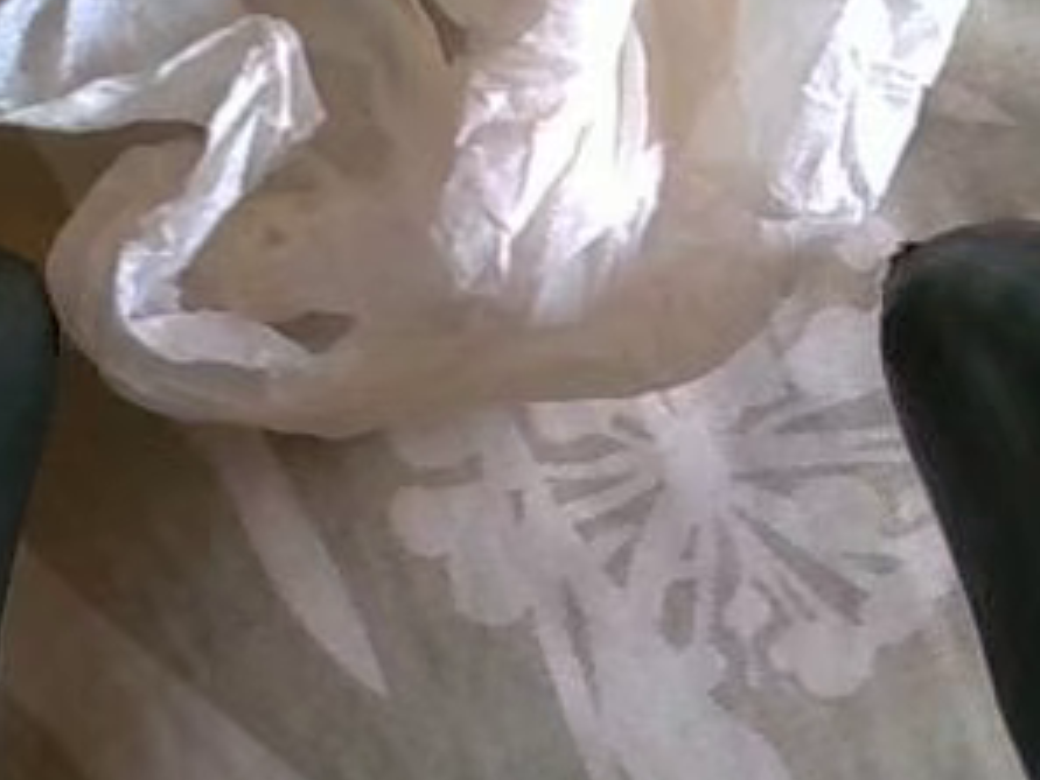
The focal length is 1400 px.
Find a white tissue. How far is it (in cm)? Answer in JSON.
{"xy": [523, 75], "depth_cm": 9.6}
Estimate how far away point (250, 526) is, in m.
0.129
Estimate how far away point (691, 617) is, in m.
0.141
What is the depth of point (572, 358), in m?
0.108
